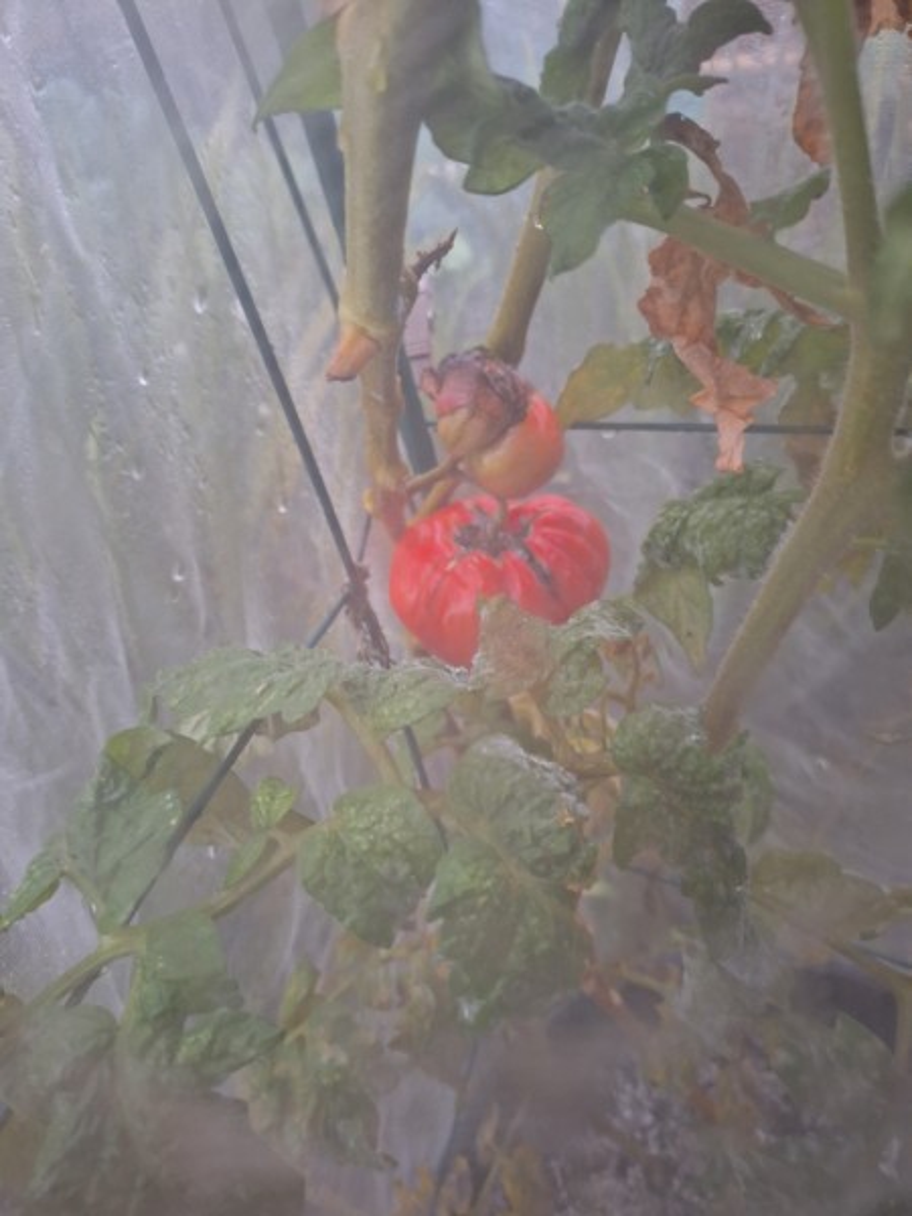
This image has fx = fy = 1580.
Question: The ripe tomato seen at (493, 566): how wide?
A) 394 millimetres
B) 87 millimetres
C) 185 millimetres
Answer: B) 87 millimetres

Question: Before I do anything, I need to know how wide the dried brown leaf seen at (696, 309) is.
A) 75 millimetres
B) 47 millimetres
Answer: B) 47 millimetres

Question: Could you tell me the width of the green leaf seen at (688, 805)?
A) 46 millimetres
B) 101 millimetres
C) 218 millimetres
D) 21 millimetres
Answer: A) 46 millimetres

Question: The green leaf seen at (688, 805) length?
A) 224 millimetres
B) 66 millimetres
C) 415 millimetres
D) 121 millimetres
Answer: B) 66 millimetres

